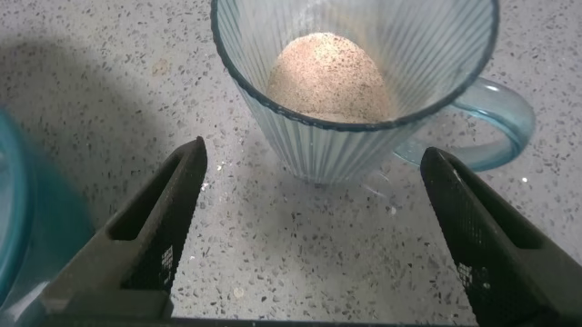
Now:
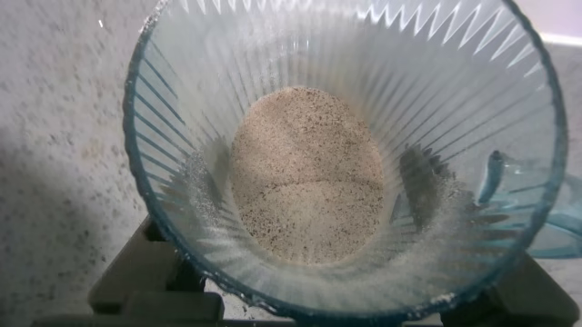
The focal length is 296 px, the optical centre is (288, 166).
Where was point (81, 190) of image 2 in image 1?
[151, 102]
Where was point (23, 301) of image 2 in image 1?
[102, 190]
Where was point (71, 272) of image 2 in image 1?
[141, 170]
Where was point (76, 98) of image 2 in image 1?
[149, 23]
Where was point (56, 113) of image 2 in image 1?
[132, 35]
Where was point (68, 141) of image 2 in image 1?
[141, 60]
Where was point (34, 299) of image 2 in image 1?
[110, 189]
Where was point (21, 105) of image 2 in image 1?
[102, 28]
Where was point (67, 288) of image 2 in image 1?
[137, 183]
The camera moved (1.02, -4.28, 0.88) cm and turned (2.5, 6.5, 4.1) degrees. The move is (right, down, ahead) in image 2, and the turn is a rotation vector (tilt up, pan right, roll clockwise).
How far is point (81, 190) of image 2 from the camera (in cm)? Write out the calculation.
Match in image 1: (151, 102)
Lens distortion: small
With the camera's turn undone = (151, 102) rotated by (-2.5, -6.5, -4.1) degrees = (105, 124)
Disparity in y = 124 - 190 = -66 px
Pixels from centre = 124 - 166 = -42 px
Depth = (focal length * move down - pixels from centre * move ahead) / disparity = (296 * (-4.28) - (-42) * 0.88) / (-66) = (-1266.88 - (-36.96)) / (-66) = -1229.92 / (-66) = 18.6 cm
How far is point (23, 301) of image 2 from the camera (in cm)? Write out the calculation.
Match in image 1: (102, 190)
Lens distortion: small
With the camera's turn undone = (102, 190) rotated by (-2.5, -6.5, -4.1) degrees = (53, 221)
Disparity in y = 221 - 301 = -80 px
Pixels from centre = 221 - 166 = 55 px
Depth = (focal length * move down - pixels from centre * move ahead) / disparity = (296 * (-4.28) - 55 * 0.88) / (-80) = (-1266.88 - 48.4) / (-80) = -1315.28 / (-80) = 16.4 cm
